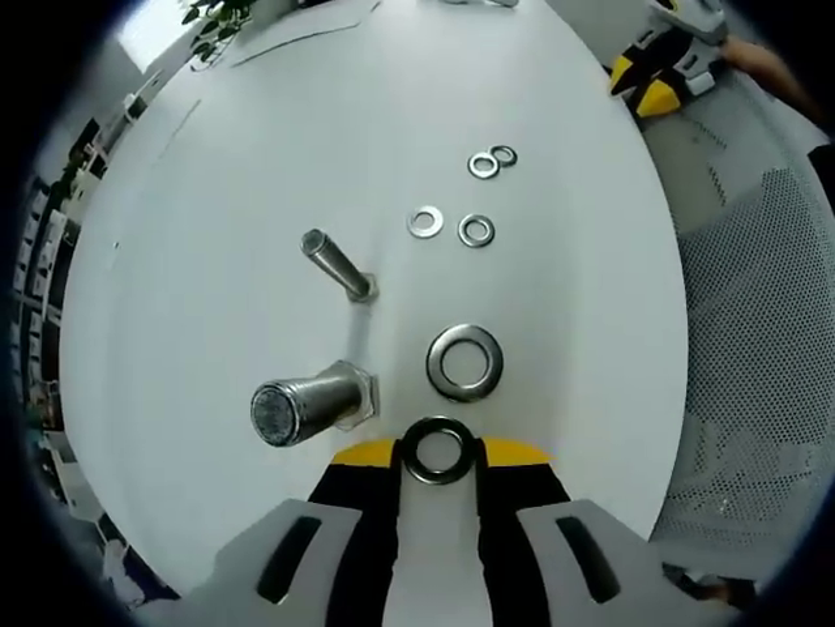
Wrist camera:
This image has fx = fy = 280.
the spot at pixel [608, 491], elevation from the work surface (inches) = 0.0
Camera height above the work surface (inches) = 5.3
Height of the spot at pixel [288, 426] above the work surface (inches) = 2.8
